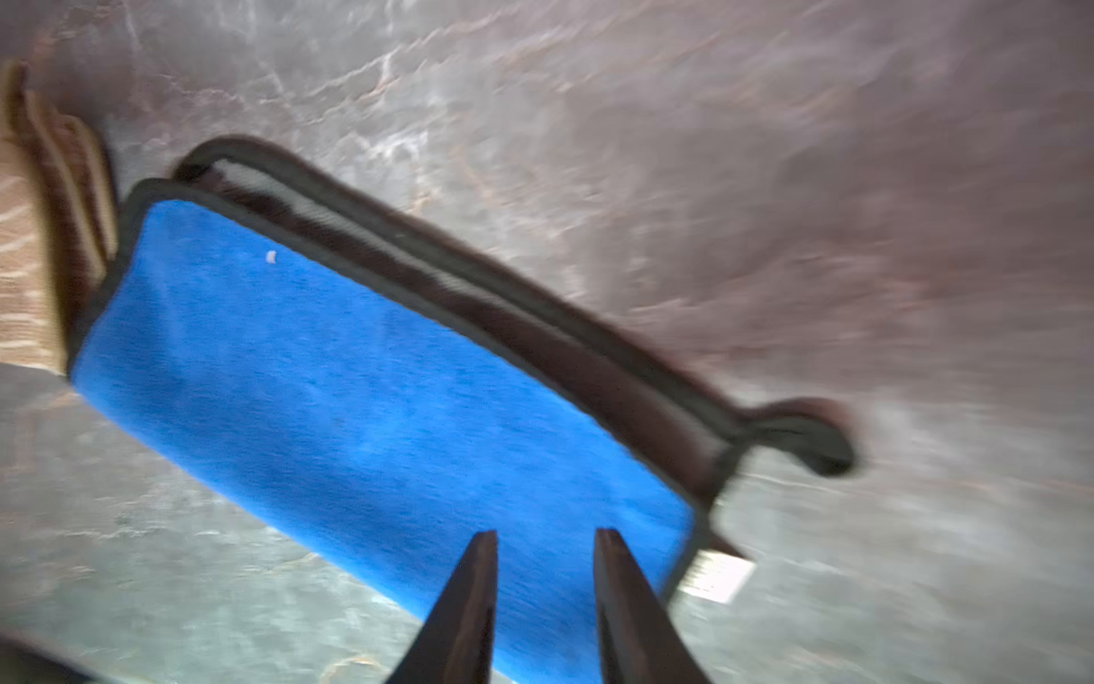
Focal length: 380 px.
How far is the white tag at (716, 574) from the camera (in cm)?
16.4
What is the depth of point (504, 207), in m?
0.158
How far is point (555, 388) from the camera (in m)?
0.156
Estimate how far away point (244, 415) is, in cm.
18.3
